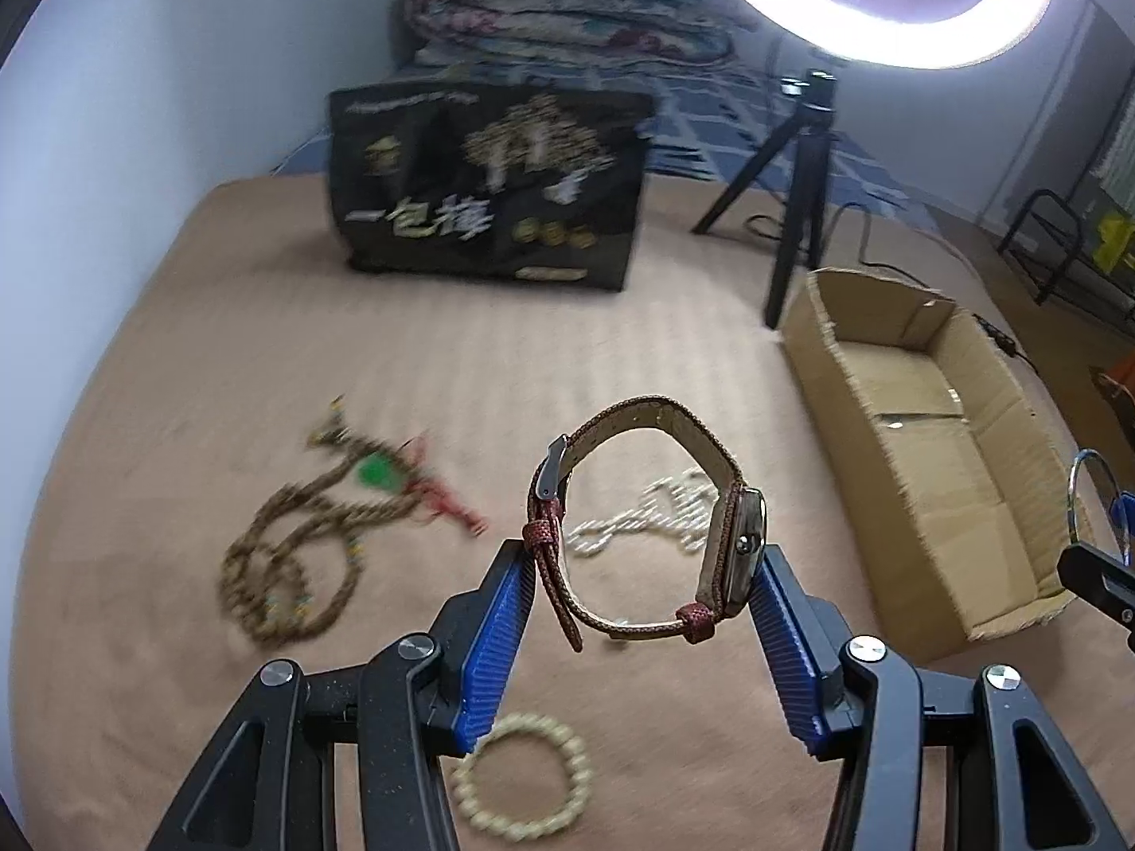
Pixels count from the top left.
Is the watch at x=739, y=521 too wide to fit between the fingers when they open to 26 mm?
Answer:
yes
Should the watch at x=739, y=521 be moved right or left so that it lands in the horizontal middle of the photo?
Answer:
left
